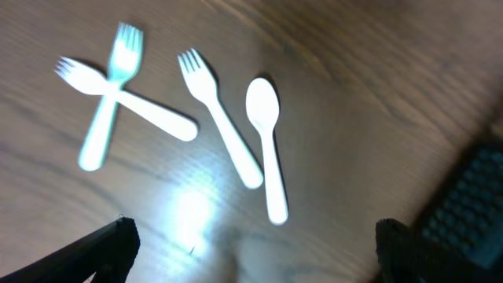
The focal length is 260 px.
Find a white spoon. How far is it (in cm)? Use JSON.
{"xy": [262, 104], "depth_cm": 26.6}
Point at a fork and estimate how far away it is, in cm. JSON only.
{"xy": [198, 77], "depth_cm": 26.2}
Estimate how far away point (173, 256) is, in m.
0.304
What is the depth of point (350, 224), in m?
0.293
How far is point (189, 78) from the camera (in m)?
0.263
